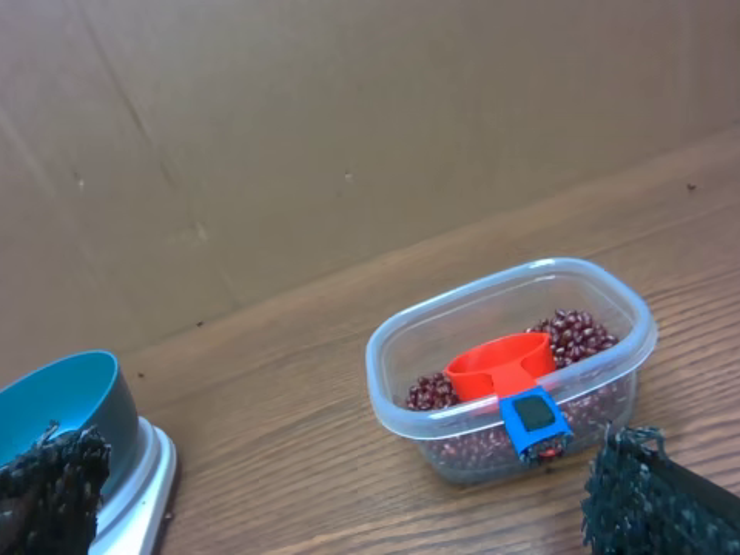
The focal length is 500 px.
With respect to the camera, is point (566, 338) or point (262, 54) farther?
point (262, 54)

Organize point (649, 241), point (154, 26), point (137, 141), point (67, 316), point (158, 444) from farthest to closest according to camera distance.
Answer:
point (67, 316) → point (137, 141) → point (154, 26) → point (649, 241) → point (158, 444)

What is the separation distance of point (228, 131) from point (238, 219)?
0.339 ft

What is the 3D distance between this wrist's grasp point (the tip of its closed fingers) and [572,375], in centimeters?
18.0

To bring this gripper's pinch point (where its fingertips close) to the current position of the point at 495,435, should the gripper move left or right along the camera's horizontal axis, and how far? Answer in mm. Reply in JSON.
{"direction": "right", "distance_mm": 70}

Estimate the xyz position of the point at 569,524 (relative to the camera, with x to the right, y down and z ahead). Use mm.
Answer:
(102, 127, 259)

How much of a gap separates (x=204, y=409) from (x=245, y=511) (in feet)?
0.50

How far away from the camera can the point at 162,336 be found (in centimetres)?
65.6

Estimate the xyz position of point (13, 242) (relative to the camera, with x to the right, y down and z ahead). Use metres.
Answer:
(-0.433, -0.042, 0.588)

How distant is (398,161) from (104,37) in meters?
0.34

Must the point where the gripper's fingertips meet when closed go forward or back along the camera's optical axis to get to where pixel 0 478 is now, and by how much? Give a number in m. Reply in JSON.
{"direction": "back", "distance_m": 0.026}

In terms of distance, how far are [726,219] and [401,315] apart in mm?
313

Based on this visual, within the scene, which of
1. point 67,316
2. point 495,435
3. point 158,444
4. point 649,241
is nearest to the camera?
point 495,435

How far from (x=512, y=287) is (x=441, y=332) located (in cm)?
5.7

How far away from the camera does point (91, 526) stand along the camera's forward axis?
8.8 cm

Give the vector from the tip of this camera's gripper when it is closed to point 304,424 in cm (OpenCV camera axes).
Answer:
(-5.0, 8.4, 30.7)

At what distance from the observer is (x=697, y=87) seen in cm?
57.8

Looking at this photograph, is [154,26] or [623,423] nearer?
[623,423]

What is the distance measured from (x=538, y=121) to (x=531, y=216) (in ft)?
0.36

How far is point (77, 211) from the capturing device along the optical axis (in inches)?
22.79

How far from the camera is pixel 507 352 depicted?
32.5cm

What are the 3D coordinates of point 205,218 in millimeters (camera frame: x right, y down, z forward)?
(-197, -71, 595)

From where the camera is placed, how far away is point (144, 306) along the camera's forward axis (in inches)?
25.05

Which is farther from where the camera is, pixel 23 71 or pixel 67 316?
pixel 67 316

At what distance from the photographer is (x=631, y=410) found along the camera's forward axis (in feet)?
0.94

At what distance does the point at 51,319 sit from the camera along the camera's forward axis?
24.96 inches

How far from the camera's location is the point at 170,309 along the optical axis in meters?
0.64
